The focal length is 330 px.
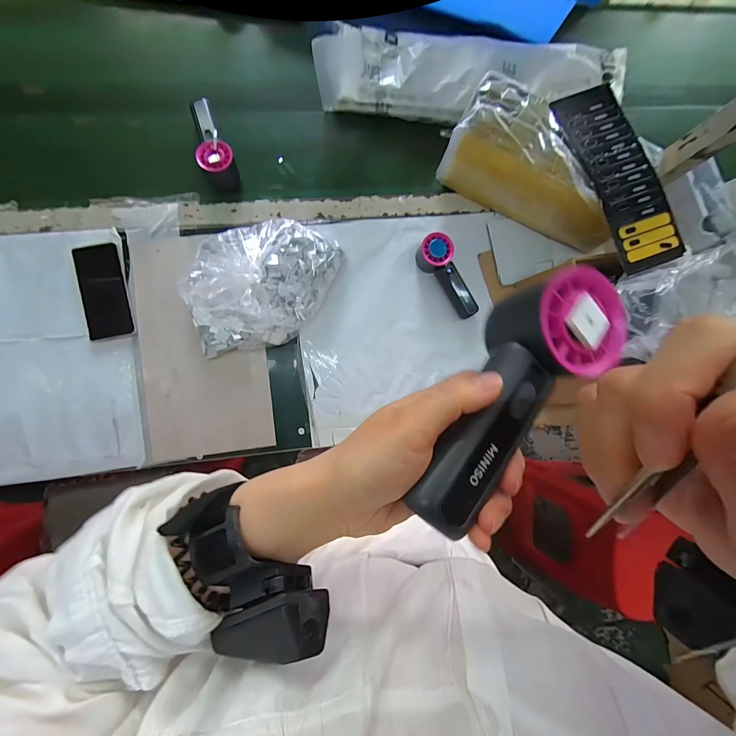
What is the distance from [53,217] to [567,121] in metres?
0.846

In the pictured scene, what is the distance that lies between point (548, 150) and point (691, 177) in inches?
12.90

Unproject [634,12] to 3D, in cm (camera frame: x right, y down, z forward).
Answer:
(58.0, -77.1, 72.1)

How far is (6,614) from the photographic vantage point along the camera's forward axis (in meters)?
0.171

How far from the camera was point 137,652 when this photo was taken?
172 millimetres

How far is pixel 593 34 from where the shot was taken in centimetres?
75.3

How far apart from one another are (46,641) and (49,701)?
0.083 ft

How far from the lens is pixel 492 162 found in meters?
0.544

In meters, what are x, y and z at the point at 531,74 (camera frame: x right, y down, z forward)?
(0.298, -0.534, 0.606)

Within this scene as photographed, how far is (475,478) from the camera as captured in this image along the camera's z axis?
0.517 ft

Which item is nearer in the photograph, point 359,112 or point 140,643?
point 140,643

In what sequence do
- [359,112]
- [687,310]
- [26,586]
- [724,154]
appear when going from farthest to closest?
[724,154]
[359,112]
[687,310]
[26,586]

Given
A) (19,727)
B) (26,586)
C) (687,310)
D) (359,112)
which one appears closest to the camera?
(19,727)

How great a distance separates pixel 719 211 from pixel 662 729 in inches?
31.57

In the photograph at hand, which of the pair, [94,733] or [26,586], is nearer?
[94,733]

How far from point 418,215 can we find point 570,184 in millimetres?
238

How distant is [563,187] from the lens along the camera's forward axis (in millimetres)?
529

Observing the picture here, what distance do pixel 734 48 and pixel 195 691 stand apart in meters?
1.627

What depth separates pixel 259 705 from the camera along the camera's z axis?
158mm

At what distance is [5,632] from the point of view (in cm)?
16.7

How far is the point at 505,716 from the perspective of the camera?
0.542 ft

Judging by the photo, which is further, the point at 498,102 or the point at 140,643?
the point at 498,102

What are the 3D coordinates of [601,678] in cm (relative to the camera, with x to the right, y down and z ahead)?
(13.5, 18.0, 19.2)
